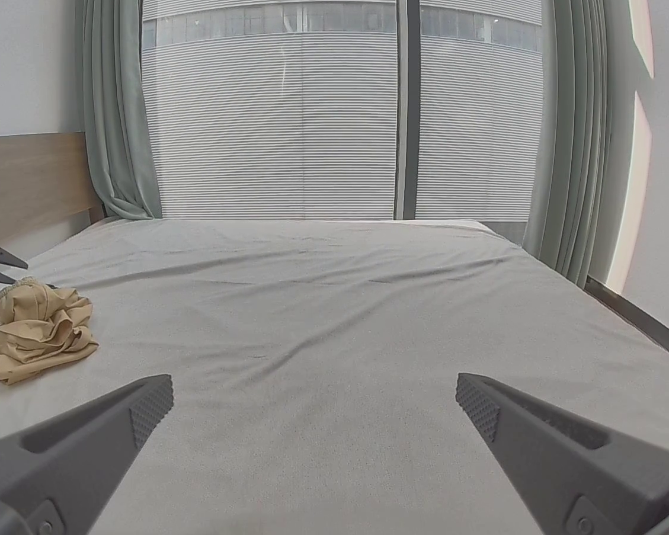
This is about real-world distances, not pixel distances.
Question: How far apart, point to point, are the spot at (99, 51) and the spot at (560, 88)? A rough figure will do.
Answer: 2.3m.

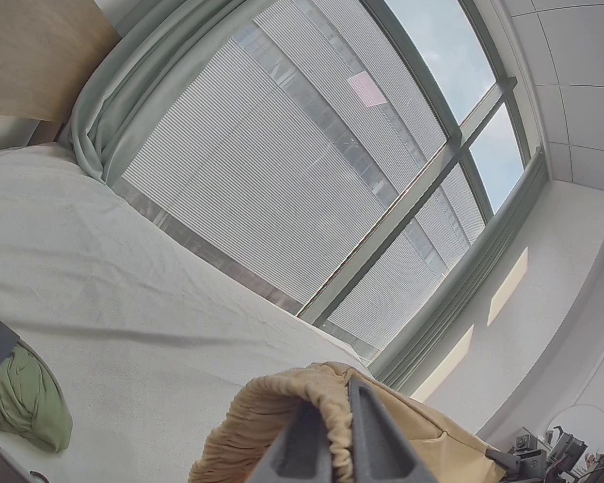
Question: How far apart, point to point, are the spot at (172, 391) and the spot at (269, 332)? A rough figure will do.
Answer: 0.6m.

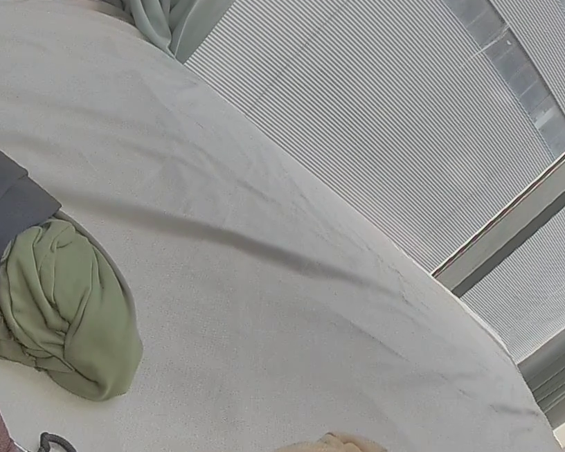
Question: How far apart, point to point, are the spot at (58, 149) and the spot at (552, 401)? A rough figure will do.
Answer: 2.3m.

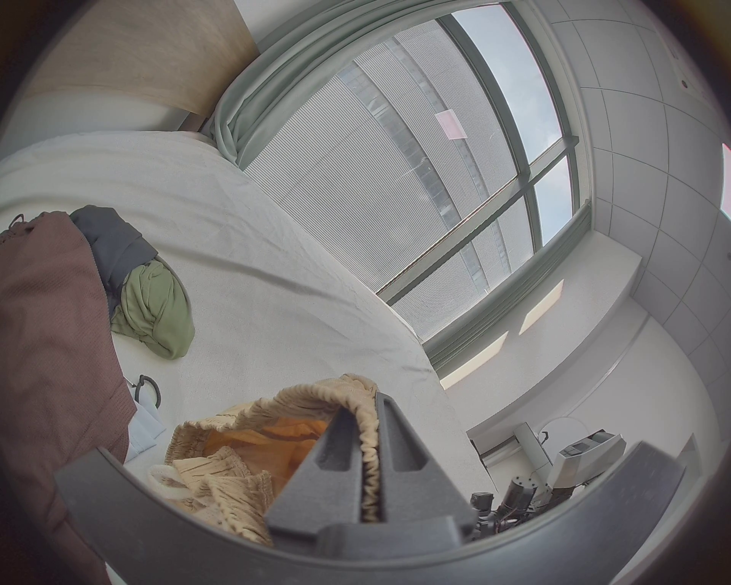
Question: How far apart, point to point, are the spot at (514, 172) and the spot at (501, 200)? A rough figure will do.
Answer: 0.4m.

